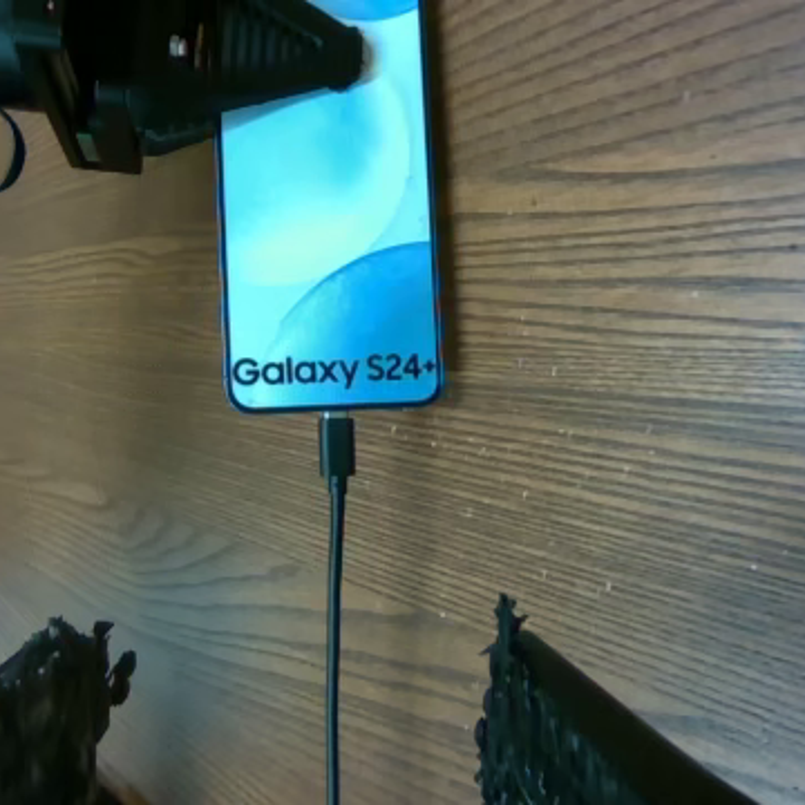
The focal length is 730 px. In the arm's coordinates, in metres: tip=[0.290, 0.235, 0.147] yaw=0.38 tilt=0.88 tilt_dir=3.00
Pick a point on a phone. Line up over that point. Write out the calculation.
Phone: pixel (329, 202)
Spot straight below the gripper: (713, 512)
Error right in the image ≈ -0.107 m
Error up in the image ≈ 0.097 m
Image right, in the arm's axes = (cos(yaw), sin(yaw)) = (cos(0.38), sin(0.38)) = (0.929, 0.371)
Image up, in the arm's axes = (-sin(yaw), cos(yaw)) = (-0.371, 0.929)
Move = error right × image right + error up × image up = -0.107 × (0.929, 0.371) + 0.097 × (-0.371, 0.929) = (-0.135, 0.050) m
Target = tip + move = (0.290, 0.235) + (-0.135, 0.050) = (0.155, 0.285) m
Distance to move = √((-0.135)² + 0.050²) = 0.144 m
Already lined up (within 0.02 m)? 0.144 ≥ 0.02, so no
